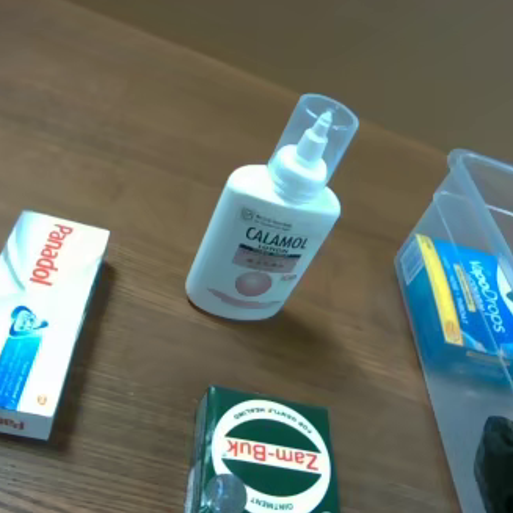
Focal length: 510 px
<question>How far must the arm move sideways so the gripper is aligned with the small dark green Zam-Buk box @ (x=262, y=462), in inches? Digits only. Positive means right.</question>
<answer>+0.5</answer>
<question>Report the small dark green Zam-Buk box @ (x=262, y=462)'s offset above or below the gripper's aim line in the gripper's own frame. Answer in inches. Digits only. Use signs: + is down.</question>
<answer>+4.1</answer>
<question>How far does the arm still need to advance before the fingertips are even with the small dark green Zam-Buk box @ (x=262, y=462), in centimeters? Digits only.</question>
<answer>9.2</answer>
